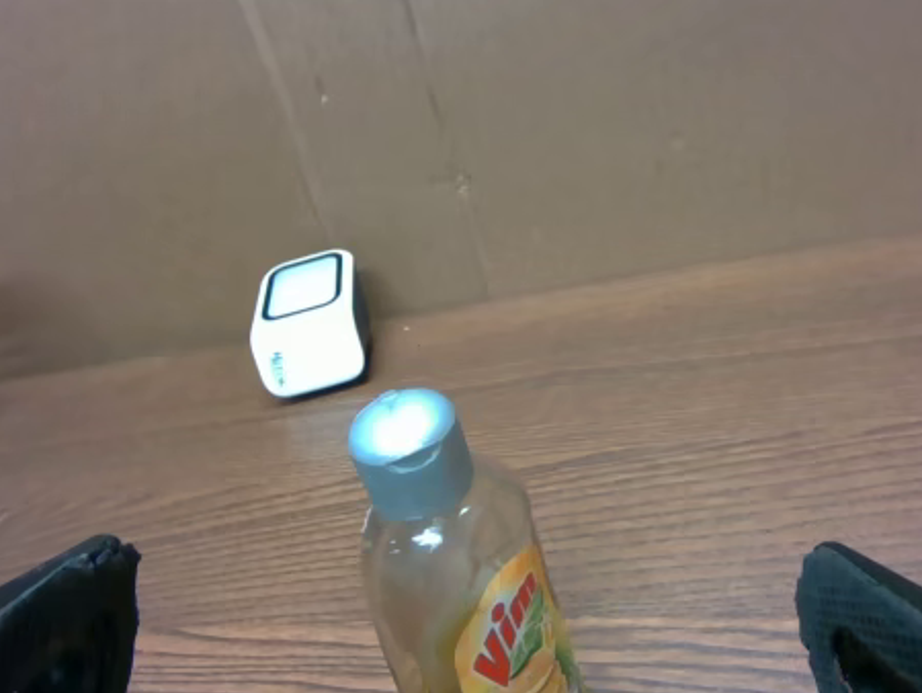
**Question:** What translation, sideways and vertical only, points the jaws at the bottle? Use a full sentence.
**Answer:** In the wrist camera view, aligning the jaws with the bottle takes a move of 0.007 m left and 0.072 m down.

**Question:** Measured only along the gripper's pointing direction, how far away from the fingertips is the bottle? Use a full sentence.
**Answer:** Depth-wise, along the approach, the bottle lies in front of the fingers by 0.067 m.

